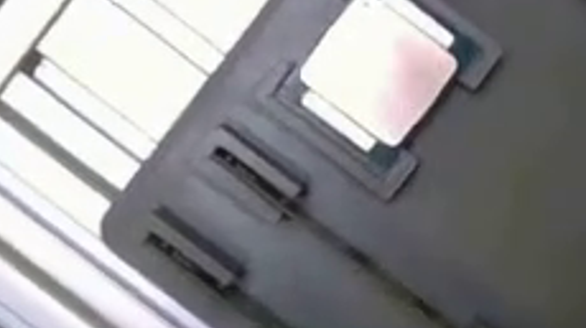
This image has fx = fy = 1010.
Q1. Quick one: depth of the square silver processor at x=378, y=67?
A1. Around 33.5 cm.

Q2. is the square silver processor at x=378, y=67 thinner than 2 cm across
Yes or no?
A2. No.

